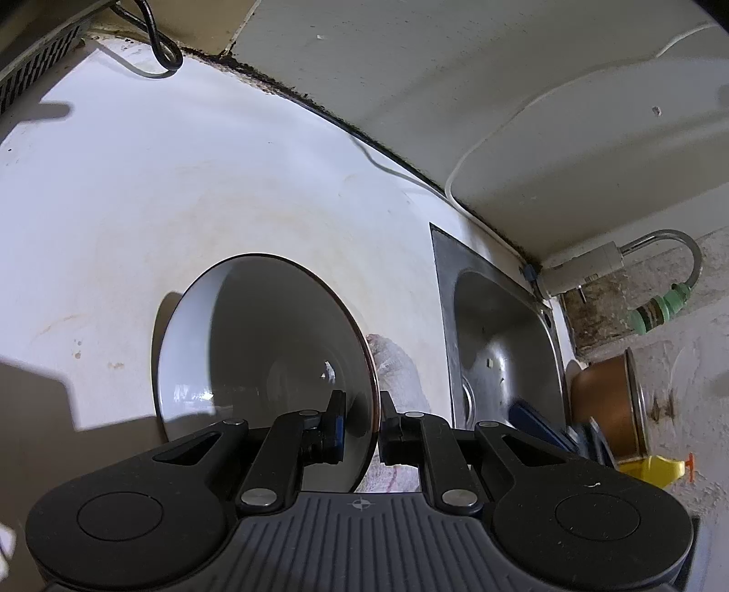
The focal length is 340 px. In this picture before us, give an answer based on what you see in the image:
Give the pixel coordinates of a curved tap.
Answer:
(696, 262)

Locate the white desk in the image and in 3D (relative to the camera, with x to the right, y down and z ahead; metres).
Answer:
(182, 182), at (-0.127, -0.096, 0.208)

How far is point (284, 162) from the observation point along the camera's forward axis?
280 millimetres

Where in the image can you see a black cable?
[160, 50]

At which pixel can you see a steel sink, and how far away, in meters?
[501,337], 0.661 meters

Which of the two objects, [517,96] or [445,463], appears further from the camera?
[517,96]

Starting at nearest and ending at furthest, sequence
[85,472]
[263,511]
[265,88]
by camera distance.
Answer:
[263,511], [85,472], [265,88]

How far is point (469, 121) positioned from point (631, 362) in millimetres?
543

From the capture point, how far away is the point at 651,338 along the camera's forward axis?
62.8 centimetres

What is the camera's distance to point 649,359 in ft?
2.170

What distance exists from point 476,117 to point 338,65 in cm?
17.2

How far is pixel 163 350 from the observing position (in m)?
0.158

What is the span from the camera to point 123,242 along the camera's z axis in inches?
6.67

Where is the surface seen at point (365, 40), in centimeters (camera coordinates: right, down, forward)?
(0.5, -27.2, 25.3)

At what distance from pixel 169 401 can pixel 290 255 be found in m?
0.142

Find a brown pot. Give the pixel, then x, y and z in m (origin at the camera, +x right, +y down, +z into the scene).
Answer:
(606, 405), at (0.475, 0.172, 0.514)

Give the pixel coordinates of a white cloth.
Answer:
(397, 369)

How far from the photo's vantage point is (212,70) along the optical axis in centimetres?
25.3

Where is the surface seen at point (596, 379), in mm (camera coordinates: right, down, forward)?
(482, 128, 565)

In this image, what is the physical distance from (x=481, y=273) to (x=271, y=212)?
33.1cm

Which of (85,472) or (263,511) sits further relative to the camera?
(85,472)

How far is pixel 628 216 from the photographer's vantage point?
1.523 feet

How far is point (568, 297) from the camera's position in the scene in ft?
2.414
